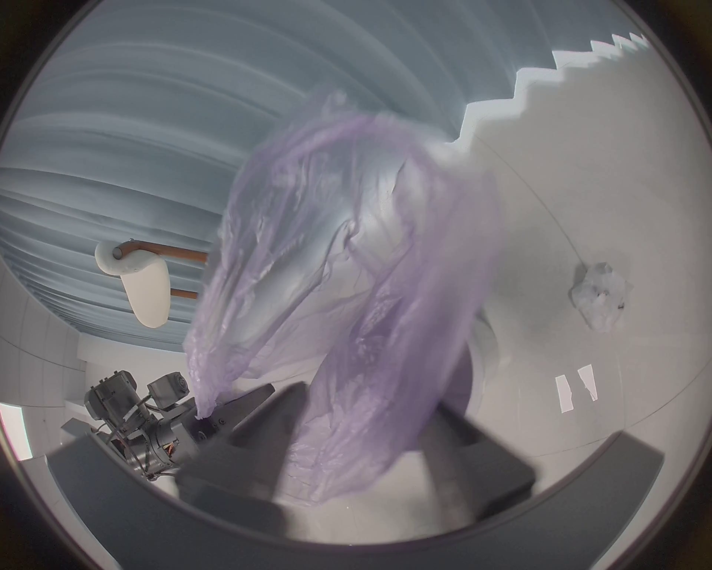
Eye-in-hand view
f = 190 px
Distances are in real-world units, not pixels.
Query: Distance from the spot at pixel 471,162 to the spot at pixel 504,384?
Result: About 51.0 cm.
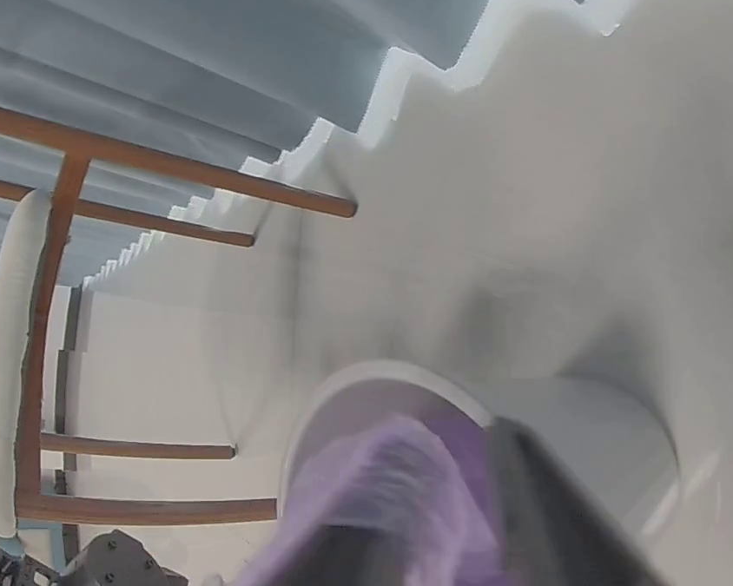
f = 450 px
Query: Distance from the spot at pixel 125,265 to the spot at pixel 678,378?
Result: About 199.4 cm.
